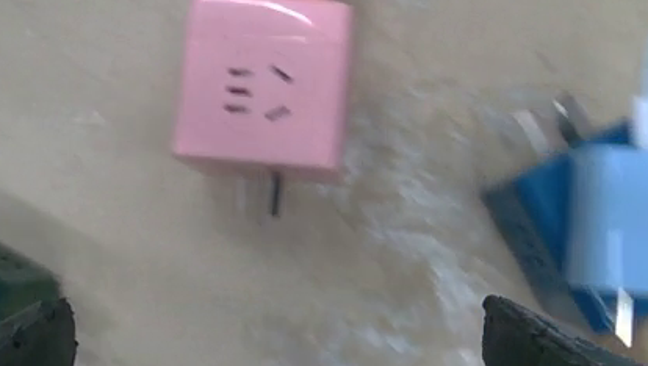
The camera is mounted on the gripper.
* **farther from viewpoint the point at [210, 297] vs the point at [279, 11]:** point at [210, 297]
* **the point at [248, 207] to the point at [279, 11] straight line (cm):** 9.0
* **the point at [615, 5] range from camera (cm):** 29.3
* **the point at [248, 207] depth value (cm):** 29.1
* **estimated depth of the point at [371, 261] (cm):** 28.7
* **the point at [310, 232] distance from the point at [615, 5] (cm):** 16.0
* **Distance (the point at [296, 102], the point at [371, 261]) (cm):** 8.6
